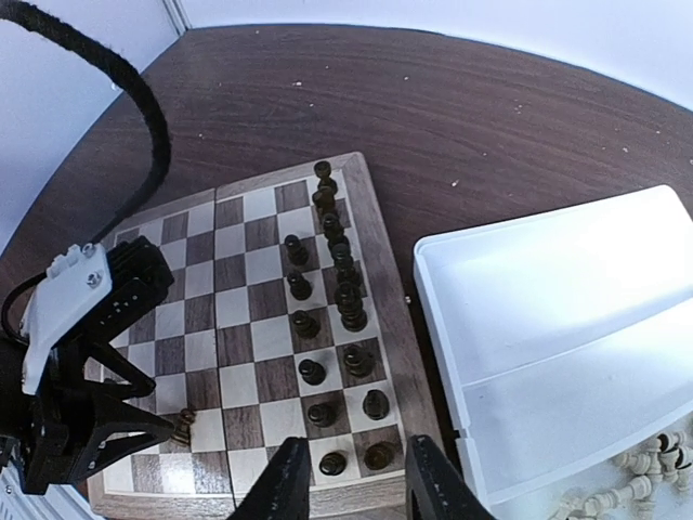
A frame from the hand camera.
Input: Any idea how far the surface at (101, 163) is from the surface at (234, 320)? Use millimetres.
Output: 367 mm.
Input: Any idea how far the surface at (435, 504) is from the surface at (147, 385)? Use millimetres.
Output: 225 mm.
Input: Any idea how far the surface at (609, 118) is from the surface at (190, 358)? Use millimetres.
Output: 519 mm.
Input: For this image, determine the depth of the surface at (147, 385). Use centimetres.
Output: 21.8 cm.
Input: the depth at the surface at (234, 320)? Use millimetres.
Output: 266 mm.
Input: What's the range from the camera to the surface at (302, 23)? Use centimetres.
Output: 53.9 cm.
